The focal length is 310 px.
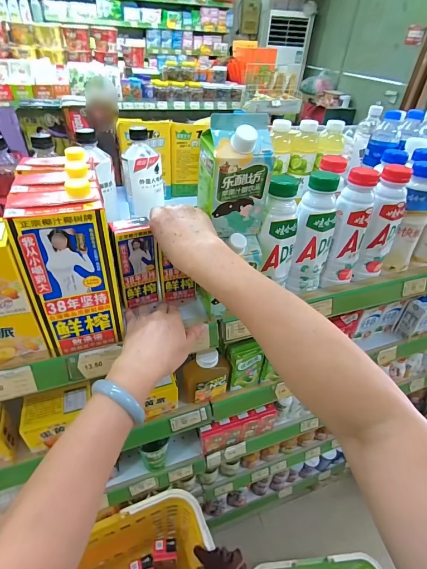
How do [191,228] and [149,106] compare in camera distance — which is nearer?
[191,228]

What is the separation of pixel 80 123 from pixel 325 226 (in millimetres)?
562

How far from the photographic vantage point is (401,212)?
0.486 m

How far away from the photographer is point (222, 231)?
1.357ft

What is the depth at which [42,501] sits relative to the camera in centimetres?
24.8

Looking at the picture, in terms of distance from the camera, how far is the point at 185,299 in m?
0.512

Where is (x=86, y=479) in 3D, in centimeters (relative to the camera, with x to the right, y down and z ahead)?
(-11.0, 16.8, 27.0)

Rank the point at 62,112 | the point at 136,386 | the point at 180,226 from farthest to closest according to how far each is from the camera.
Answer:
1. the point at 62,112
2. the point at 180,226
3. the point at 136,386

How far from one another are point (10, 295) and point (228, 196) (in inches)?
10.41

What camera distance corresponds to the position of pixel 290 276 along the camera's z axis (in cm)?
50.2

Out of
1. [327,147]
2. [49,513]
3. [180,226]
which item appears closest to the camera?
[49,513]

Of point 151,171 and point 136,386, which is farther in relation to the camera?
point 151,171

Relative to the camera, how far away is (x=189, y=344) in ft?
1.342

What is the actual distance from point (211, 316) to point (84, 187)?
245mm

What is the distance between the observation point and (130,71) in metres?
1.983

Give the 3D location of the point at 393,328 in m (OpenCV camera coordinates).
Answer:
(0.462, 0.112, 0.803)

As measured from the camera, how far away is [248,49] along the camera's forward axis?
2083 millimetres

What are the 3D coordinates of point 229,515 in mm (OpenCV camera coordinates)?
(60, 874, 1186)

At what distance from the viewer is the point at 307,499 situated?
1.234 meters

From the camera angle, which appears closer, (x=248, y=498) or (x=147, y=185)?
(x=147, y=185)

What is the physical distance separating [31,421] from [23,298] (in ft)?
0.886

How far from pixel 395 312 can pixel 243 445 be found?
511 mm

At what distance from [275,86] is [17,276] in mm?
2264
